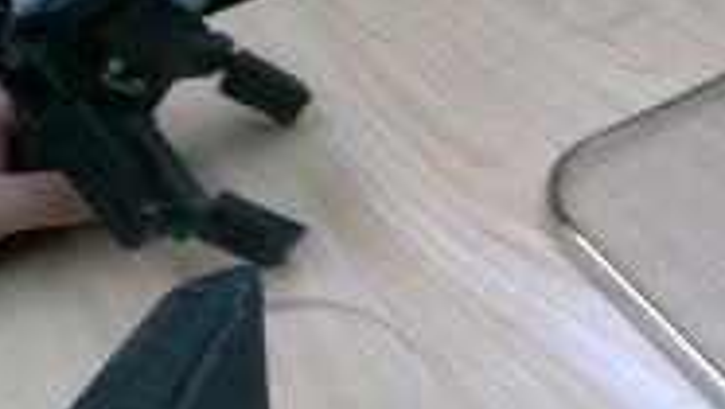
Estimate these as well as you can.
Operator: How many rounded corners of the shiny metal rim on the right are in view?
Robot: Just one.
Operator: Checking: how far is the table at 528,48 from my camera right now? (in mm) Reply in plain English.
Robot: I'd estimate 440 mm.
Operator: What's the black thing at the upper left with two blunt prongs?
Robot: It looks like a black robotic gripper with two fingers.
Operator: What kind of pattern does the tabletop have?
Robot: It has a light wood-grain pattern with wavy streaks.
